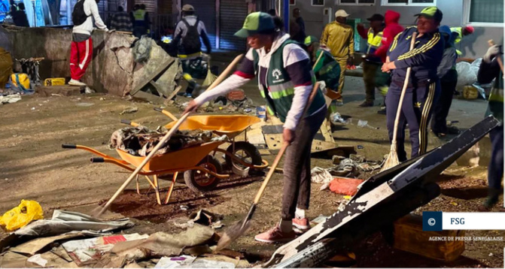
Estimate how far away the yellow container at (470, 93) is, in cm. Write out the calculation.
Edge pixels: (462, 93), (478, 93)
Actual span ≈ 31.6 cm
Span in pixels = 478 - 462 = 16 px
Focal length ≈ 660 px
Depth = focal length × actual span / span in pixels = 660 × 31.6 / 16 = 1303.5 cm
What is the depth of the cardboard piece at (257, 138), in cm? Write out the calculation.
Edge pixels: (257, 128), (257, 146)
Actual span ≈ 24.4 cm
Span in pixels = 146 - 128 = 18 px
Depth = focal length × actual span / span in pixels = 660 × 24.4 / 18 = 894.7 cm
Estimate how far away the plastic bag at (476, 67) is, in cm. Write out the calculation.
Edge pixels: (480, 57), (474, 75)
Actual span ≈ 37.5 cm
Span in pixels = √((480 - 474)² + (75 - 57)²) = 19 px
Depth = focal length × actual span / span in pixels = 660 × 37.5 / 19 = 1302.6 cm
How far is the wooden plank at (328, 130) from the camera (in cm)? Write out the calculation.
Edge pixels: (326, 117), (331, 142)
Actual span ≈ 33.7 cm
Span in pixels = √((331 - 326)² + (142 - 117)²) = 25 px
Depth = focal length × actual span / span in pixels = 660 × 33.7 / 25 = 889.7 cm
